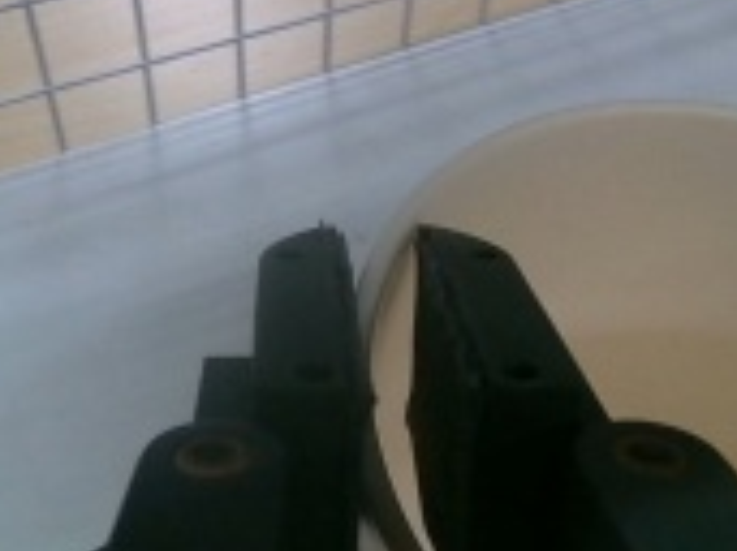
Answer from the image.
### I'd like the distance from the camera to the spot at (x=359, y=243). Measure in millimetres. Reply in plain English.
The range from the camera to the spot at (x=359, y=243) is 222 millimetres.

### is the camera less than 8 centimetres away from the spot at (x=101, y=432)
no

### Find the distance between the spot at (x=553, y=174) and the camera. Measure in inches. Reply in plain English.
Relative to the camera, the spot at (x=553, y=174) sits at a depth of 6.4 inches.

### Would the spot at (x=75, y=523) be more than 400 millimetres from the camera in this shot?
no

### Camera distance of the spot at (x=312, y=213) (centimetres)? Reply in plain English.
Measured from the camera, the spot at (x=312, y=213) is 22.7 centimetres away.

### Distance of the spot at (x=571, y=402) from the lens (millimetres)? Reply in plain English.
The spot at (x=571, y=402) has a depth from the camera of 78 millimetres.

